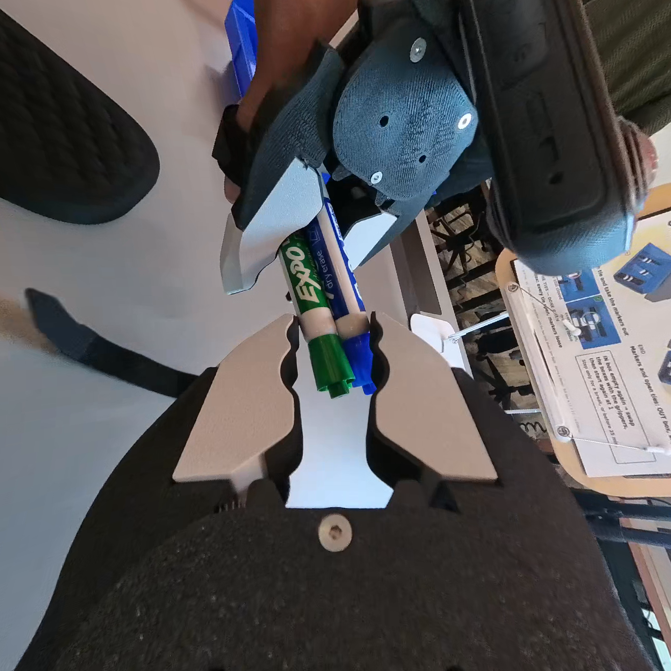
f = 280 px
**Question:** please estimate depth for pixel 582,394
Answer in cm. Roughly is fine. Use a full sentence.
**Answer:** In camera coordinates, pixel 582,394 has a depth of 34 cm.

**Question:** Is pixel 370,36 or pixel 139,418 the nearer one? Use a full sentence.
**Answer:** Of pixel 139,418 and pixel 370,36, the one nearer the lens is pixel 370,36.

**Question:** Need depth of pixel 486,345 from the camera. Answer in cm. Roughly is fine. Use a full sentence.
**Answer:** The image puts pixel 486,345 at a depth of 236 cm.

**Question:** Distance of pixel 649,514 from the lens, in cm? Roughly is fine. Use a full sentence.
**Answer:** The camera is separated from pixel 649,514 by 60 cm.

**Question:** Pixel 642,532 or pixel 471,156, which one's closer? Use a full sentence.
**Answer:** Checking pixel 471,156 against pixel 642,532, the one with less depth is pixel 642,532.

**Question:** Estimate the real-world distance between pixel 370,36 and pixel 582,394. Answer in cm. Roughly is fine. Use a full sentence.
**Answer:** Pixel 582,394 lies at a distance from pixel 370,36 of about 42 cm.

